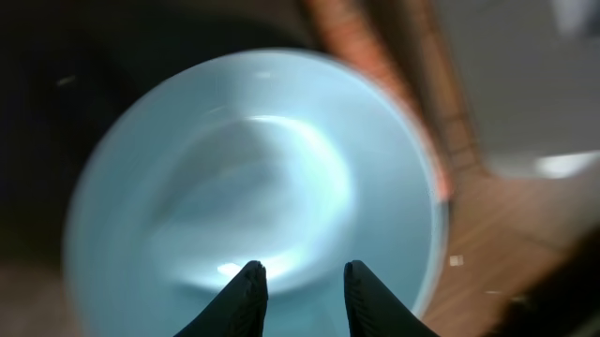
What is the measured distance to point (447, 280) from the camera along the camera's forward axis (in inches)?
7.12

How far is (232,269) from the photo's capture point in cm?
13.5

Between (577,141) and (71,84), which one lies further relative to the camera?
(577,141)

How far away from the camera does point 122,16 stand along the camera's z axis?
4.69 inches

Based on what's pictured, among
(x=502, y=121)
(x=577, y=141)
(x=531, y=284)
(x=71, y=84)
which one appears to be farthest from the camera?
(x=531, y=284)

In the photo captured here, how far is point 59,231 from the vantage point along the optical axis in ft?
0.383

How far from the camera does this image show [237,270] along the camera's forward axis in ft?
0.444

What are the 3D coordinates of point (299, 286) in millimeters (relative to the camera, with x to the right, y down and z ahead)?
(-1, 57, 146)

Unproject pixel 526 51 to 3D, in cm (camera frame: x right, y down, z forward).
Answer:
(10.5, -5.5, 14.1)

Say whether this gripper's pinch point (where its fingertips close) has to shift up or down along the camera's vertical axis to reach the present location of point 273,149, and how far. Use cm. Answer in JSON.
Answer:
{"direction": "up", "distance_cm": 4.2}

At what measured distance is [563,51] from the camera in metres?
0.128

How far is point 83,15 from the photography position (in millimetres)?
115

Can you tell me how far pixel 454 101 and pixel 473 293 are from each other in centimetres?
11.9

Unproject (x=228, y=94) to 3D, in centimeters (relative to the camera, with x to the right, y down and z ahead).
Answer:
(-2.9, -2.9, 11.9)

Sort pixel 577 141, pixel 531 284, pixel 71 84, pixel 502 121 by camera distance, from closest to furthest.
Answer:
pixel 71 84, pixel 577 141, pixel 502 121, pixel 531 284

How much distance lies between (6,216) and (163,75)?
7.8 centimetres

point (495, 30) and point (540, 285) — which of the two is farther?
point (540, 285)

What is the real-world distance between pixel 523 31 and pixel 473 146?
0.213ft

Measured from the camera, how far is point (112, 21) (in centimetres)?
11.8

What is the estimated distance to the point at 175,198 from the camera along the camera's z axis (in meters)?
0.124

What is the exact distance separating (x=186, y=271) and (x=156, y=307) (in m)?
0.017

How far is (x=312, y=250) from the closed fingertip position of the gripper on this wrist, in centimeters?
5.2

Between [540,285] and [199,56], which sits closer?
[199,56]

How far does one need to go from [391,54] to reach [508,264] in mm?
155

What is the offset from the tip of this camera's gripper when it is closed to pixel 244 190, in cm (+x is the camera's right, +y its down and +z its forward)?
(-2.4, -2.4, 3.9)

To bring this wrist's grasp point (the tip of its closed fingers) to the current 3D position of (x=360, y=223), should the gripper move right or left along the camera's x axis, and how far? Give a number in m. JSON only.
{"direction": "right", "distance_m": 0.029}

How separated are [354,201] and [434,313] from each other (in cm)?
9.4
